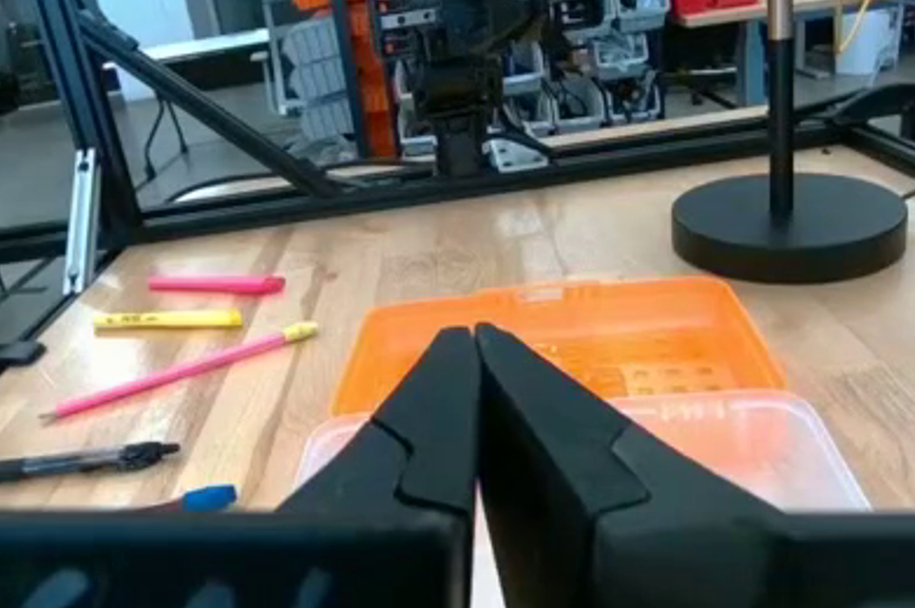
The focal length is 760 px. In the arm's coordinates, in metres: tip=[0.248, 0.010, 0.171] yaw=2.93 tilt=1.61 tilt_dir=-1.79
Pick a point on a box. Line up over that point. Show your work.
Box: pixel (745, 445)
Spot straight below the gripper: below the image
Gap right in the image: about 0.111 m
Gap up in the image: about 0.175 m
Image right, in the arm's axes = (cos(yaw), sin(yaw)) = (cos(2.93), sin(2.93)) = (-0.978, 0.210)
Image up, in the arm's axes = (-sin(yaw), cos(yaw)) = (-0.210, -0.978)
Move = gap right * image right + gap up * image up = 0.111 * (-0.978, 0.210) + 0.175 * (-0.210, -0.978) = (-0.145, -0.148) m
Goal = tip + move = (0.248, 0.010) + (-0.145, -0.148) = (0.103, -0.138) m
Distance to move = sqrt((-0.145)^2 + (-0.148)^2) = 0.207 m
Lined up already (within 0.02 m)? 0.207 >= 0.02, so no
